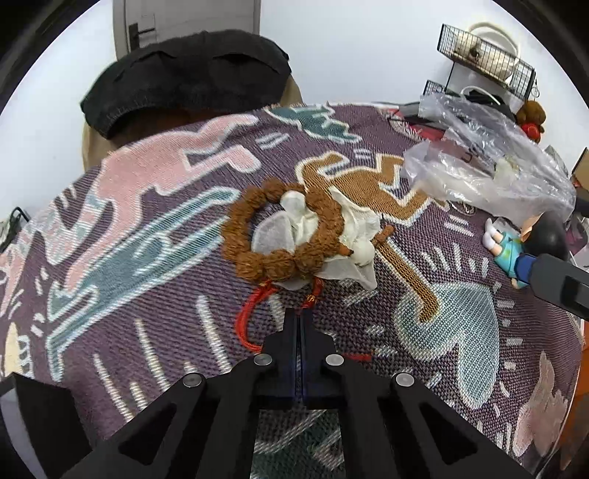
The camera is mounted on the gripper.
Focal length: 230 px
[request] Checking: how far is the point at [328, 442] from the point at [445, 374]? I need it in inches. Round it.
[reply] Best guess: 3 in.
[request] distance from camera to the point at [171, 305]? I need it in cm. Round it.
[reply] I'd estimate 13 cm.
